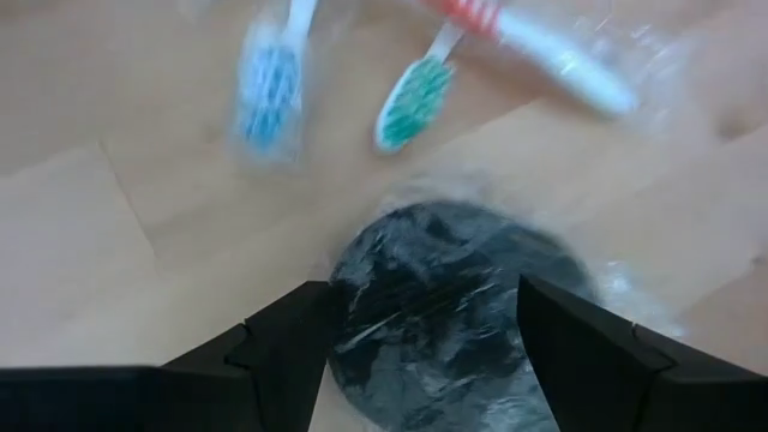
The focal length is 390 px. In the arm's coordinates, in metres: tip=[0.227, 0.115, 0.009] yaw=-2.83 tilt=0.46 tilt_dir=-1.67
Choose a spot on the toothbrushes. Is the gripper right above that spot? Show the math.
Toothbrushes: pixel (414, 103)
Going straight down, the gripper lands at: (414, 284)
Gap right in the image ≈ 0.000 m
Gap up in the image ≈ 0.057 m
Image right, in the arm's axes = (cos(yaw), sin(yaw)) = (cos(-2.83), sin(-2.83)) = (-0.952, -0.307)
Image up, in the arm's axes = (-sin(yaw), cos(yaw)) = (0.307, -0.952)
Move = gap right × image right + gap up × image up = 0.000 × (-0.952, -0.307) + 0.057 × (0.307, -0.952) = (0.017, -0.054) m
Target = tip + move = (0.227, 0.115) + (0.017, -0.054) = (0.244, 0.061) m
Length of the move = √(0.017² + (-0.054)²) = 0.057 m
Lined up (within 0.02 m)? 0.057 ≥ 0.02, so no
